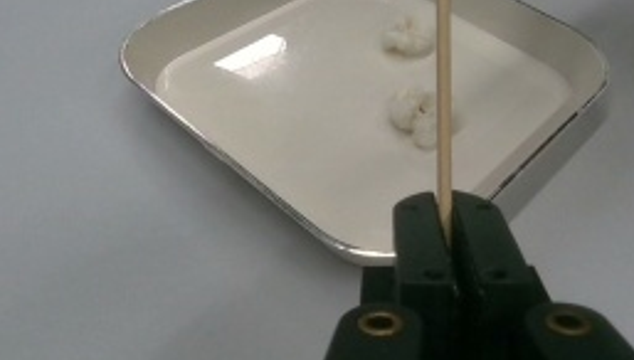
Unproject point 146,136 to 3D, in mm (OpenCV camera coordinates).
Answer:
(-62, -16, 208)

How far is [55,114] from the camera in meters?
0.216

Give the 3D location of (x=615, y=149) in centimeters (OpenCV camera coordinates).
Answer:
(11.9, -1.3, 20.1)

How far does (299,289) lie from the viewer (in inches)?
6.45

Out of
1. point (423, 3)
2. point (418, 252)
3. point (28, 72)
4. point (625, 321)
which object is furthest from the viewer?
point (423, 3)

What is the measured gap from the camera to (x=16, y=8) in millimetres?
262

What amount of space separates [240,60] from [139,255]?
0.098 m

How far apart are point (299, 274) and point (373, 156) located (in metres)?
0.055

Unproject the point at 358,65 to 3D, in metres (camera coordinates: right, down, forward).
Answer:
(0.019, -0.049, 0.230)

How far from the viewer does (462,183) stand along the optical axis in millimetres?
187

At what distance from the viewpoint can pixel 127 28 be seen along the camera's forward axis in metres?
0.252

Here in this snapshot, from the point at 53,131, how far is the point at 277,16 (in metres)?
0.107

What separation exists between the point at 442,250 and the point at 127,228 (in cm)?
12.7

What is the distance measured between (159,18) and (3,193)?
0.282 ft

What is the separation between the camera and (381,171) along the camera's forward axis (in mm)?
192

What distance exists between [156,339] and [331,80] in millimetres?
122

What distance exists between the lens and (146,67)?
0.220 metres

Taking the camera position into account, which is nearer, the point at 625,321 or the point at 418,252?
the point at 418,252

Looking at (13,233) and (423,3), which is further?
(423,3)

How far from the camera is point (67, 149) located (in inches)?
8.04

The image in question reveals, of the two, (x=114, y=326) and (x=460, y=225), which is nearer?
(x=460, y=225)

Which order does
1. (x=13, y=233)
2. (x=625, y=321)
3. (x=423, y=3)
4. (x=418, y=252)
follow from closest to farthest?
(x=418, y=252)
(x=625, y=321)
(x=13, y=233)
(x=423, y=3)

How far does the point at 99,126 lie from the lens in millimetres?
212
